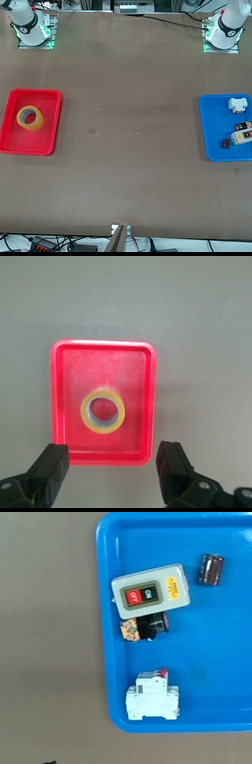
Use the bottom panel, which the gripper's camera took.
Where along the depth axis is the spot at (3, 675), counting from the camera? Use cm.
around 63.9 cm
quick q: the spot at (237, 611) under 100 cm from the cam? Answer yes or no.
yes
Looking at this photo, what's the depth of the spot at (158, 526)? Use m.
around 0.542 m
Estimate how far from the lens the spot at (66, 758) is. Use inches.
around 25.8 in
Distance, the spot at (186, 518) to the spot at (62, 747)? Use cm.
around 41.8 cm
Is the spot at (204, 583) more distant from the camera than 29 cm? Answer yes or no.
yes
